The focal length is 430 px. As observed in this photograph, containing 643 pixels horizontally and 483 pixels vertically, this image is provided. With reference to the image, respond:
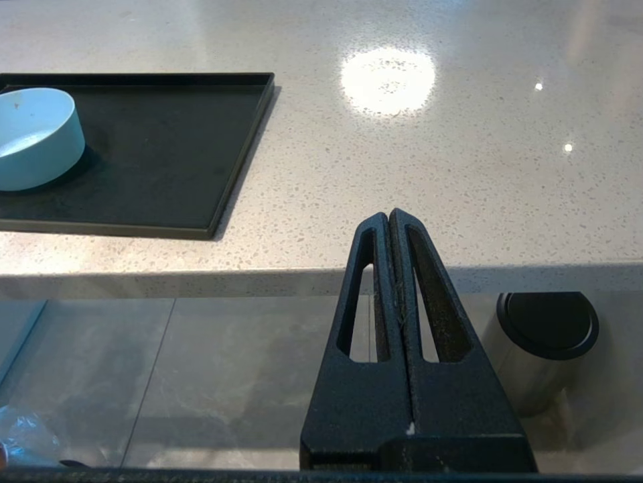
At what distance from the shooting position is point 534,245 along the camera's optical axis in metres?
0.313

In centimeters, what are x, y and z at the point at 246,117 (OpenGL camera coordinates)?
(-7.5, 12.6, -44.9)

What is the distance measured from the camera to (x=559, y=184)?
349mm

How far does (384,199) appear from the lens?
358 millimetres

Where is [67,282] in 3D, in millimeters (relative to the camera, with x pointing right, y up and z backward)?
(-193, -32, -344)

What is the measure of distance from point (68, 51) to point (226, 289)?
46.9 cm

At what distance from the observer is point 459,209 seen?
0.343 m

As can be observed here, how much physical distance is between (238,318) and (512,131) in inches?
36.87

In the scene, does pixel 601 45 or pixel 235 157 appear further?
pixel 601 45

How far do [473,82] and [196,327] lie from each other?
0.968 m

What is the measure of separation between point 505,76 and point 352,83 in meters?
0.169

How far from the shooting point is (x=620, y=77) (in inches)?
17.17

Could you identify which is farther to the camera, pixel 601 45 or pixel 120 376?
pixel 120 376

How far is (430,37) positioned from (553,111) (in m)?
0.196

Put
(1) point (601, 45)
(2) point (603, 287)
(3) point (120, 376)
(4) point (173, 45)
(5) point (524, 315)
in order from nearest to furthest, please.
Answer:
(2) point (603, 287) → (1) point (601, 45) → (4) point (173, 45) → (5) point (524, 315) → (3) point (120, 376)

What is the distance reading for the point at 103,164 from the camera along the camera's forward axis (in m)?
0.424

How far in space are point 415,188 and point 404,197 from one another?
0.016 meters

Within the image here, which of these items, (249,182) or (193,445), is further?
(193,445)

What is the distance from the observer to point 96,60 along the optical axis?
572 mm

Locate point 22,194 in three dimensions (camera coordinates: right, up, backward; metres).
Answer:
(-0.267, 0.042, -0.407)

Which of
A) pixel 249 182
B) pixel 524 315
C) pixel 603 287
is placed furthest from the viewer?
pixel 524 315

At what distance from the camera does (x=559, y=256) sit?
305 millimetres

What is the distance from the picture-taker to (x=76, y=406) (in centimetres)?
107.8
